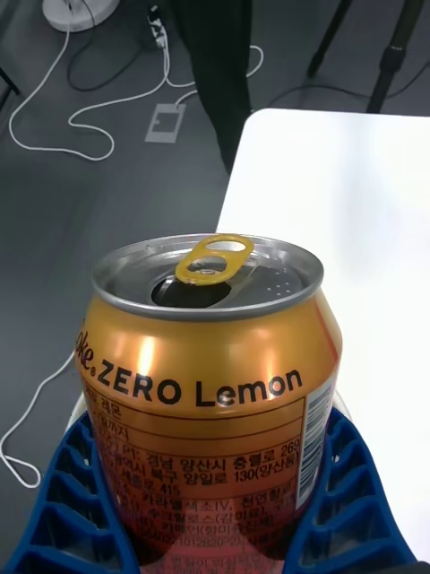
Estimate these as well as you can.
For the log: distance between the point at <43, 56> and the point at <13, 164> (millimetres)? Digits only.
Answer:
779
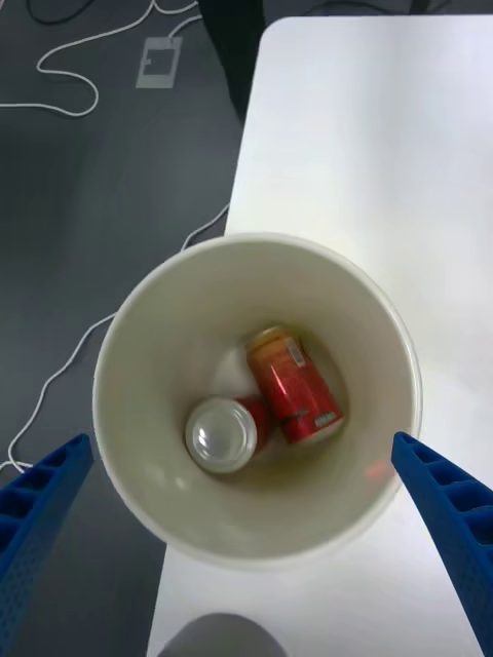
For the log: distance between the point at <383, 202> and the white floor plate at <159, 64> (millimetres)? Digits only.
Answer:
1427
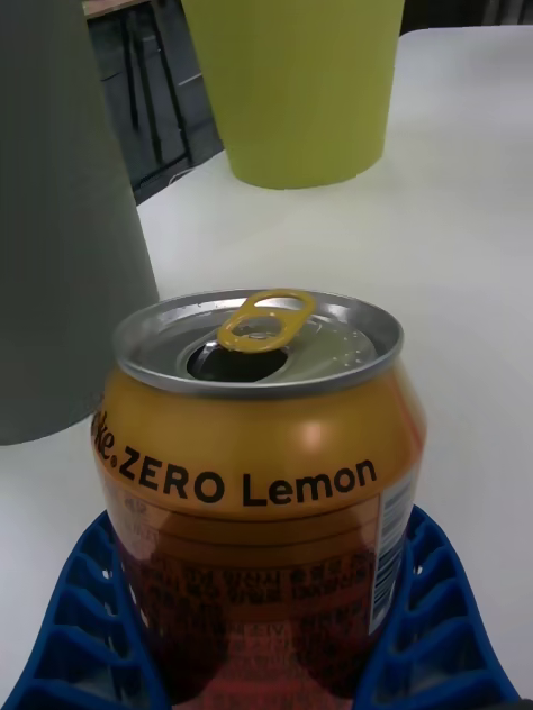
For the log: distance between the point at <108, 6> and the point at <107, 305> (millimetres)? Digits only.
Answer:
2326
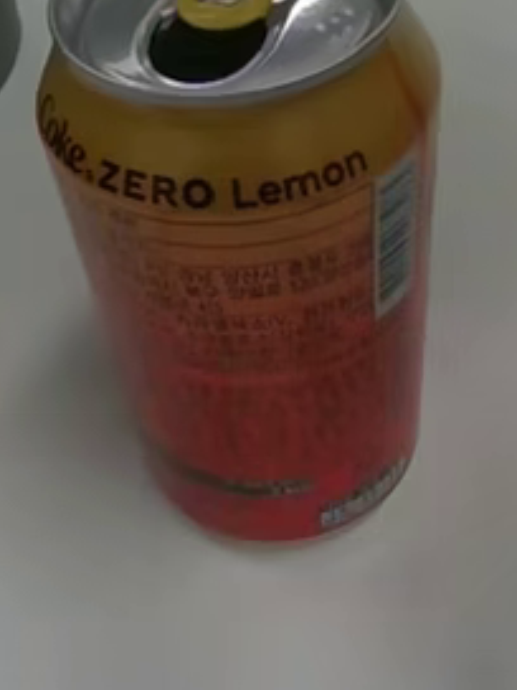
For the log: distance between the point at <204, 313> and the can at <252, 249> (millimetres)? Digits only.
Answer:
17
